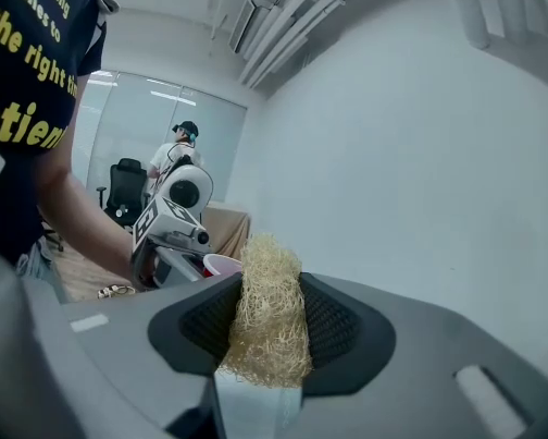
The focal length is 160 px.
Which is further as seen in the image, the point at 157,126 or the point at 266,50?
the point at 157,126

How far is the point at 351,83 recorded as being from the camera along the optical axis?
2.754ft

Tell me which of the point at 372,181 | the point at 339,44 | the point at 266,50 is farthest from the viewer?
the point at 266,50

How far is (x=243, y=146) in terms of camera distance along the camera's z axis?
2.455 m

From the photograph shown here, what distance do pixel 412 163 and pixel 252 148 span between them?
234.0 cm

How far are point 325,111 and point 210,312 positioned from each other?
1.412m

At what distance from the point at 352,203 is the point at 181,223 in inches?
34.71

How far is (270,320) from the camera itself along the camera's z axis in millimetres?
96

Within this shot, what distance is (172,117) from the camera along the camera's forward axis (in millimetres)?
1886

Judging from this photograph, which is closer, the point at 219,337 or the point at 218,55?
the point at 219,337

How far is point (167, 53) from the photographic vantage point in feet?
4.670

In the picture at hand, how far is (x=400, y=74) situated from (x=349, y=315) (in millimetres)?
1141

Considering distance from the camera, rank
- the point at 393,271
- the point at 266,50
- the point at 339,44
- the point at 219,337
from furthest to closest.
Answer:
the point at 266,50 > the point at 339,44 > the point at 393,271 > the point at 219,337

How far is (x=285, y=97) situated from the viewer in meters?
1.725

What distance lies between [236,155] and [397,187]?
2374 mm

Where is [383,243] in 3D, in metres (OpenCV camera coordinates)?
(0.514, 0.128, 0.697)

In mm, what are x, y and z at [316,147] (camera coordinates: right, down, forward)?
(337, -550, 1160)

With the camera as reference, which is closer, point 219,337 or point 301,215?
point 219,337

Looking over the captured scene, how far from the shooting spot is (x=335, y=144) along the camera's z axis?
39.16 inches

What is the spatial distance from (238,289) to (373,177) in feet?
2.895

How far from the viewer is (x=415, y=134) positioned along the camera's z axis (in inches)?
21.14

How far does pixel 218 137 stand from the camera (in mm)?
2300

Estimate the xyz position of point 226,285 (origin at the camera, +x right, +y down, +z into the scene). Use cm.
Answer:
(-2.9, 4.2, 9.8)
